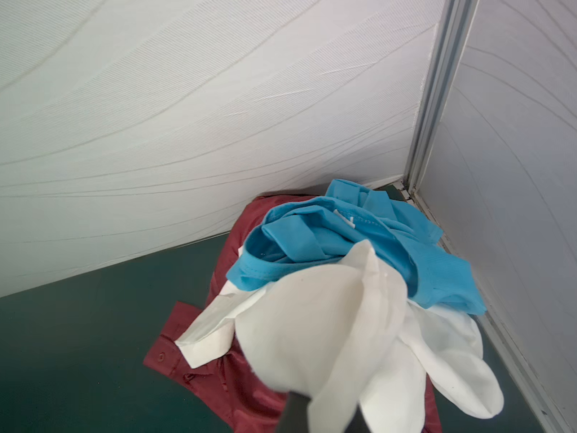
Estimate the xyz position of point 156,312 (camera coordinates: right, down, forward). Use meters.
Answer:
(-0.252, 0.174, 0.508)

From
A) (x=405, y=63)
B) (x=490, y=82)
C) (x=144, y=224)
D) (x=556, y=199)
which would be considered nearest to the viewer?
(x=556, y=199)

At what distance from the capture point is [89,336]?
19.97 inches

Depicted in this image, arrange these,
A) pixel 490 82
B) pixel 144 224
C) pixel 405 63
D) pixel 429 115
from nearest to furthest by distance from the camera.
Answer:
pixel 490 82, pixel 405 63, pixel 429 115, pixel 144 224

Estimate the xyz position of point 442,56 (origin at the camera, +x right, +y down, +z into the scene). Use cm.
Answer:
(24.4, -23.7, 35.4)

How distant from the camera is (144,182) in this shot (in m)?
0.440

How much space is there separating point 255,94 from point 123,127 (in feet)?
0.607

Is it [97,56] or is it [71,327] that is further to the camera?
[71,327]

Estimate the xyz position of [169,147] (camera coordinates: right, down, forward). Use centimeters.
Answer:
(-18.1, -10.0, 39.7)

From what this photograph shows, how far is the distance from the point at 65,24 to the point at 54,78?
0.062 meters

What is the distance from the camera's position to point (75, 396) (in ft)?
1.487

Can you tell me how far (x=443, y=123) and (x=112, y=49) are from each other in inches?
19.88

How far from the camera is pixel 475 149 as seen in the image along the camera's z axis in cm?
36.5

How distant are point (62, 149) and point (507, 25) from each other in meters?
0.601

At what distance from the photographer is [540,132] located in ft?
0.846

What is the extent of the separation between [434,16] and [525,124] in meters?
0.191

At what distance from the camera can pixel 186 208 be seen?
20.07 inches

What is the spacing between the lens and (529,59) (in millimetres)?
249

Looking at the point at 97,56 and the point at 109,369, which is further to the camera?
the point at 109,369

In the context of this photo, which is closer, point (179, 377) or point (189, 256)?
point (179, 377)

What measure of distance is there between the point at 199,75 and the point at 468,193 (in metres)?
0.464

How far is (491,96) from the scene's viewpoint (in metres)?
0.310

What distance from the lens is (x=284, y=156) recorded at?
1.505ft
